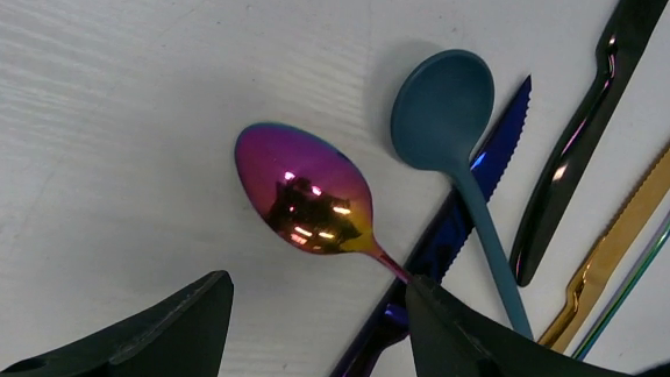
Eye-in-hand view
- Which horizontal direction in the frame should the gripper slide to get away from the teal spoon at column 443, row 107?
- left
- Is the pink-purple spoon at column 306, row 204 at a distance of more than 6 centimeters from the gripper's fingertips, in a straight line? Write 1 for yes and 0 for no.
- 0
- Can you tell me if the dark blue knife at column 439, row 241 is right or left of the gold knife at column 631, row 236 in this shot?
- left
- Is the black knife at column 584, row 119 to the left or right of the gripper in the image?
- right
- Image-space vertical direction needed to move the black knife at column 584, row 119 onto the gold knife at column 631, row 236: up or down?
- down
